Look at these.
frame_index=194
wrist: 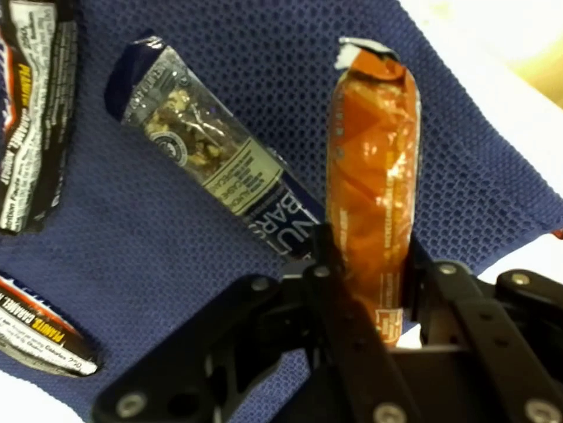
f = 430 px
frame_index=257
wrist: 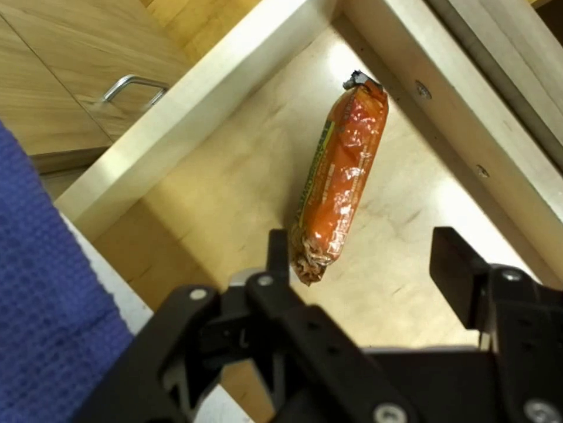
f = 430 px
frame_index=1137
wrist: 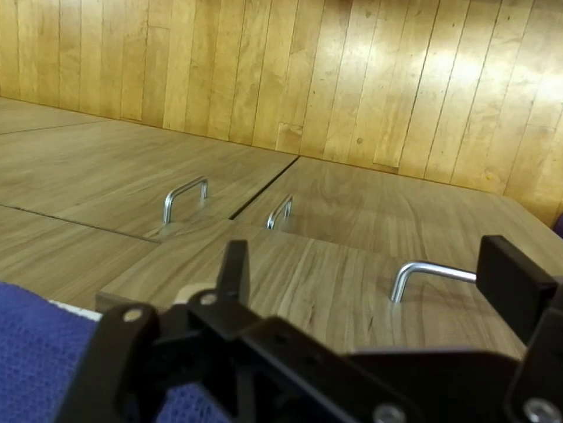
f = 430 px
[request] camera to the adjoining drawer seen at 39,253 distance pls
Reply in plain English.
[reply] The camera is 33.9 cm from the adjoining drawer seen at 39,253.
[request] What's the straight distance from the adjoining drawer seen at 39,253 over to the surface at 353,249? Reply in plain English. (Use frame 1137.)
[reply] Somewhere around 24.9 cm.
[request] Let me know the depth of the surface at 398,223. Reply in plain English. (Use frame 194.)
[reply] That's 13.7 cm.
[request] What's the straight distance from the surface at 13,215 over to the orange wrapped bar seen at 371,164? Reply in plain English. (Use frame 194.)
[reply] Approximately 17.9 cm.
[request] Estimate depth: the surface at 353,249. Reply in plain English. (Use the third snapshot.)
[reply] Somewhere near 34.9 cm.
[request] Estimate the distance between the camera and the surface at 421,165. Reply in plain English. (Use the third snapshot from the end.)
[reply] Close to 20.8 cm.
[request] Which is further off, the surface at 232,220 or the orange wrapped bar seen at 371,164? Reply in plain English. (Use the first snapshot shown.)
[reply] The surface at 232,220, by depth.
